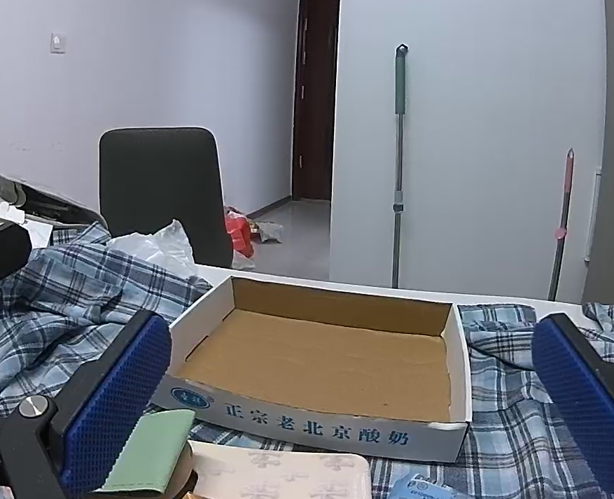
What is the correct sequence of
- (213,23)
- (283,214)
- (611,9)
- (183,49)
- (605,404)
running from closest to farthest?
(605,404)
(611,9)
(183,49)
(213,23)
(283,214)

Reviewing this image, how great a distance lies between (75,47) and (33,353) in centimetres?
187.3

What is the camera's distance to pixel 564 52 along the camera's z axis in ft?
3.660

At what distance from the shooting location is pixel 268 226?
3.432 m

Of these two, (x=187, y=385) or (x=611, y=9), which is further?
(x=611, y=9)

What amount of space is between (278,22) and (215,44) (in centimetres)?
112.4

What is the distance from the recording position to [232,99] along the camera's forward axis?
3118 millimetres

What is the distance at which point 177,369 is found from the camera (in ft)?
1.173

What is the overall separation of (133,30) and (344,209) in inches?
61.15

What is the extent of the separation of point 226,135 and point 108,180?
2.106 m

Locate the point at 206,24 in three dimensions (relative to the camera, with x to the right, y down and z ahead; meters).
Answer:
(-0.714, -1.499, 2.581)

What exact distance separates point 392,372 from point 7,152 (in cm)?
178.3

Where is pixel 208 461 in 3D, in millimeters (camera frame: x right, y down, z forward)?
(-65, 139, 251)

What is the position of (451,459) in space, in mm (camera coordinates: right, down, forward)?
(94, 147, 257)

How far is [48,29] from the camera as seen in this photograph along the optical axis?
1471 mm

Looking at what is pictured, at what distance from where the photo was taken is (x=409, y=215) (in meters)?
1.466

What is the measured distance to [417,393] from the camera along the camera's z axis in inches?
13.33

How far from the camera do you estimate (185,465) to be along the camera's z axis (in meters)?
0.222

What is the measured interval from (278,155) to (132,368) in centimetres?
407.3

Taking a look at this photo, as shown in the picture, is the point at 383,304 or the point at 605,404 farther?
the point at 383,304

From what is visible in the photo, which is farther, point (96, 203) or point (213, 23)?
point (213, 23)

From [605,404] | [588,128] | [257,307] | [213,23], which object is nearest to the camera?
[605,404]

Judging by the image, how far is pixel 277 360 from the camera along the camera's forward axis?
38.6 cm
